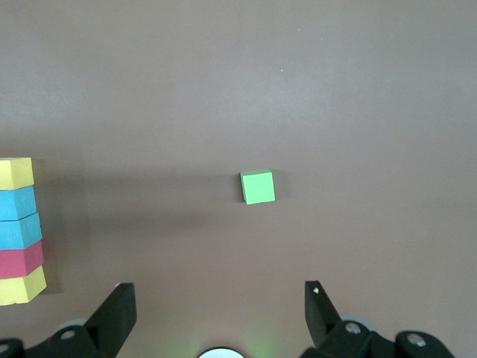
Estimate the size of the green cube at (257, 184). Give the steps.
Actual span ≈ 6.6 cm
Edge pixels: (255, 170), (260, 202)
Span in the image = √((260 − 255)² + (202 − 170)²) = 32 px
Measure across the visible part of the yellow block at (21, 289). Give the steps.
Actual span ≈ 5.6 cm
Edge pixels: (18, 277), (26, 302)
Span in the image = √((26 − 18)² + (302 − 277)²) = 26 px
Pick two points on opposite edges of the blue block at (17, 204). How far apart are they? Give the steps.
Actual span ≈ 6.2 cm
Edge pixels: (15, 189), (19, 219)
Span in the image = √((19 − 15)² + (219 − 189)²) = 30 px
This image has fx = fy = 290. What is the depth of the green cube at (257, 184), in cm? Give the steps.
Distance = focal length × actual span ÷ span in the image = 290 × 6.6 ÷ 32 = 59.8 cm
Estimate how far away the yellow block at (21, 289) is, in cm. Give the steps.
Distance = focal length × actual span ÷ span in the image = 290 × 5.6 ÷ 26 = 62.5 cm
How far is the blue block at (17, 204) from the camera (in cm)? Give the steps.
Distance = focal length × actual span ÷ span in the image = 290 × 6.2 ÷ 30 = 59.9 cm
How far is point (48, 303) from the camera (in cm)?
67.1
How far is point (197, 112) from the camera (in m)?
0.605
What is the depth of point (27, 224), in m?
0.596
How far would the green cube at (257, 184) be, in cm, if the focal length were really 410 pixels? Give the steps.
Distance = focal length × actual span ÷ span in the image = 410 × 6.6 ÷ 32 = 84.6 cm
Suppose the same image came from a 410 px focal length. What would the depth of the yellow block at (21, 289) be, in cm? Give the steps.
Distance = focal length × actual span ÷ span in the image = 410 × 5.6 ÷ 26 = 88.3 cm
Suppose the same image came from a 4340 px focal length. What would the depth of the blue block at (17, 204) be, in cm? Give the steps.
Distance = focal length × actual span ÷ span in the image = 4340 × 6.2 ÷ 30 = 896.9 cm
